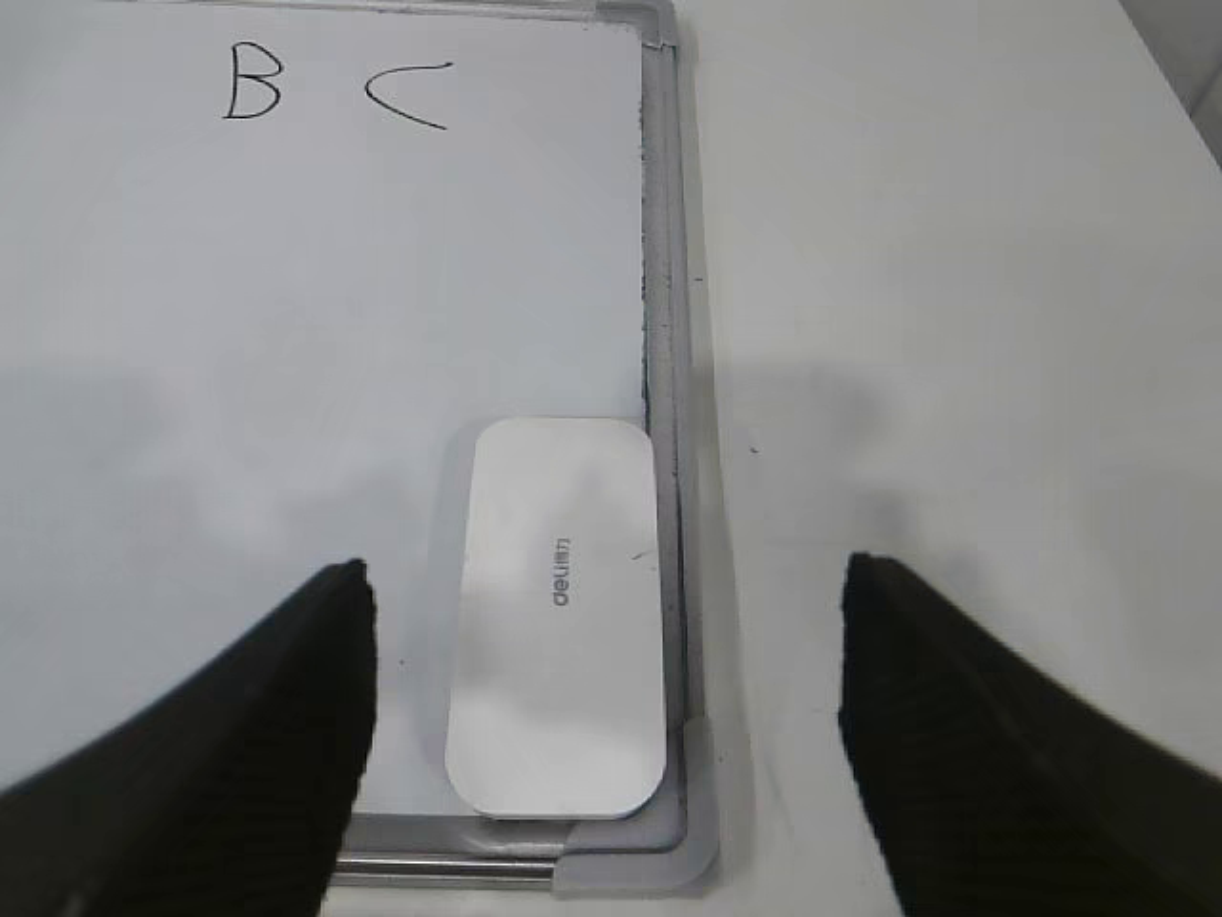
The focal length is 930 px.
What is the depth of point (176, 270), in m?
0.394
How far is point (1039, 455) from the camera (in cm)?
36.3
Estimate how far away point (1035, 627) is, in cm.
32.2
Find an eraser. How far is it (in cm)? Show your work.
Position in the image: (558, 616)
Edge pixels: (555, 419), (555, 816)
Size in the image = 816 - 419 = 397 px
Physical size: about 12.8 cm
Depth = focal length * physical size / size in the image = 930 * 12.8 / 397 = 30.0 cm
